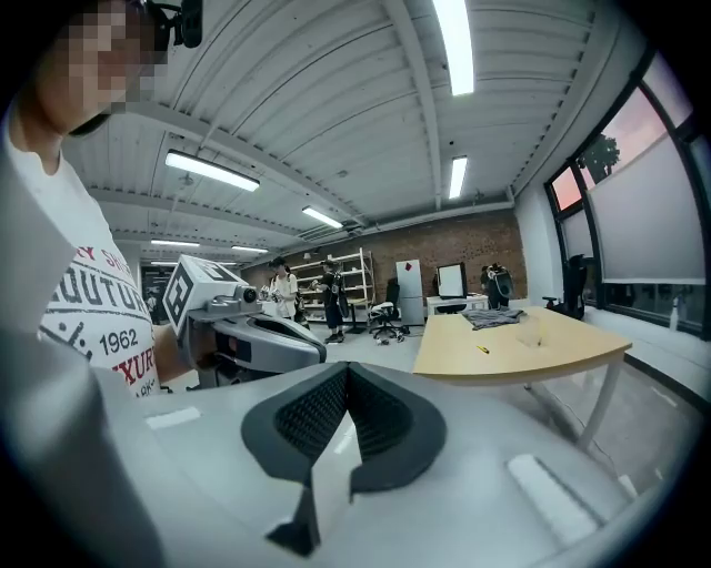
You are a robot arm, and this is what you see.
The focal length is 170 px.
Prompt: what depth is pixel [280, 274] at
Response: ~230.2 centimeters

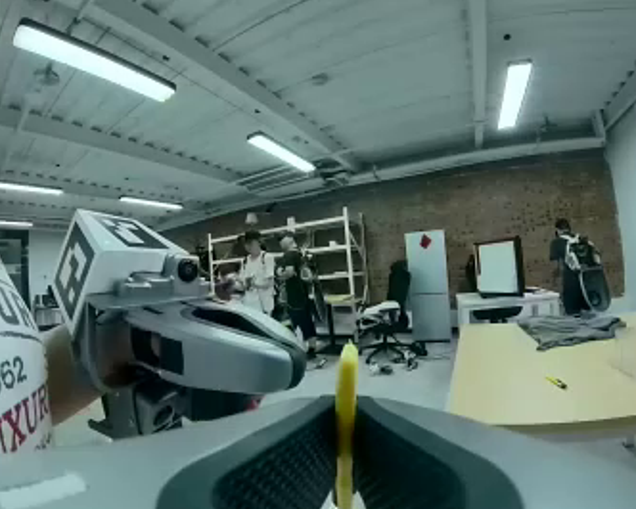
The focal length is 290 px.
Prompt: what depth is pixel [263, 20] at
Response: ~183.6 centimeters

